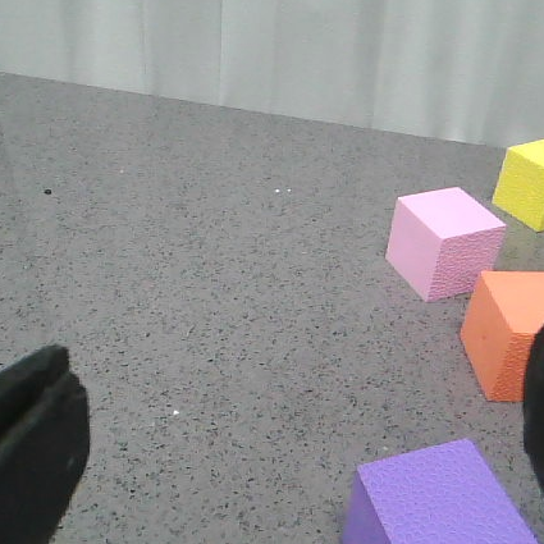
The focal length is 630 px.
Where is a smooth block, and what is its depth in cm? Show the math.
Position in the image: (434, 526)
Edge pixels: (347, 517), (520, 517)
Apparent size = 520 − 347 = 173 px
True size ≈ 7.8 cm
Distance from the camera = focal length × true size ÷ apparent size = 630 × 7.8 ÷ 173 = 28.4 cm
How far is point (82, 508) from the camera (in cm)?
31.7
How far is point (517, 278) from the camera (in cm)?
41.4
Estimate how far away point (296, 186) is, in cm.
61.3
